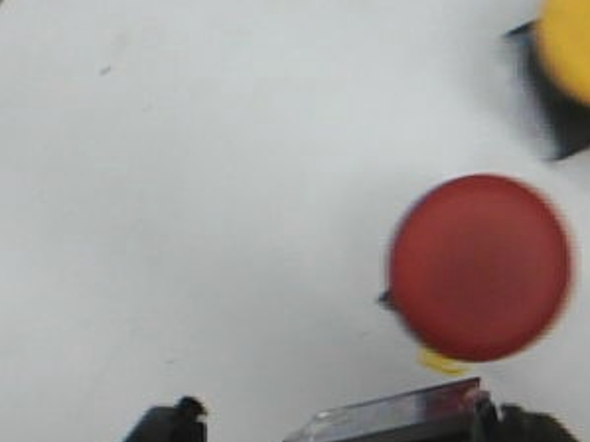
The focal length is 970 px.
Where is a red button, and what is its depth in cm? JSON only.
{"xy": [480, 249], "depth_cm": 19.6}
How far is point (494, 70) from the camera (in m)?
0.27
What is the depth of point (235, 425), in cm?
27.1
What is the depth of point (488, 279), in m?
0.20
